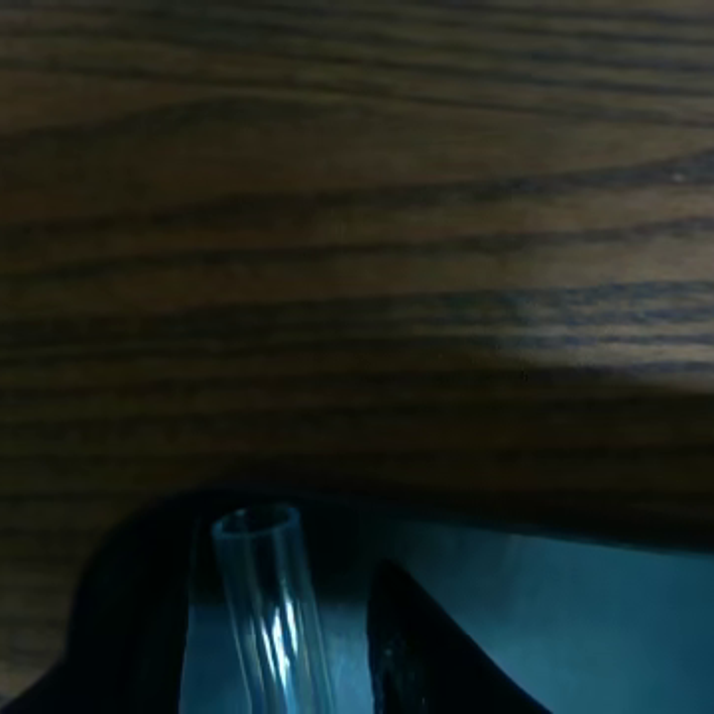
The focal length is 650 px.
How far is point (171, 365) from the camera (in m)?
0.133
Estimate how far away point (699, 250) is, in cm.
12.7
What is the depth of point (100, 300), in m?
0.133
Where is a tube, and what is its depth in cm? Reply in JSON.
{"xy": [258, 544], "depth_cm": 12.5}
